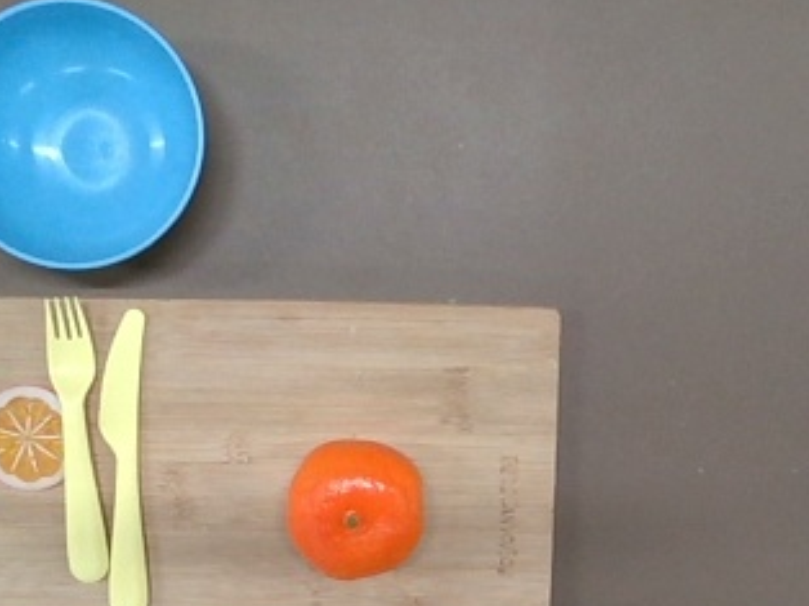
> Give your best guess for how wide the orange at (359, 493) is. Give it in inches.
2.7 inches
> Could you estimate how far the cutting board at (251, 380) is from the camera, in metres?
0.558 metres
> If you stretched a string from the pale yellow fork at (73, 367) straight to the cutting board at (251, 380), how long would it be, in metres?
0.097 metres
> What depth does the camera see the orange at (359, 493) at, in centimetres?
50.9 centimetres
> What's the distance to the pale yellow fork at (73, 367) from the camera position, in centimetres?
54.8 centimetres
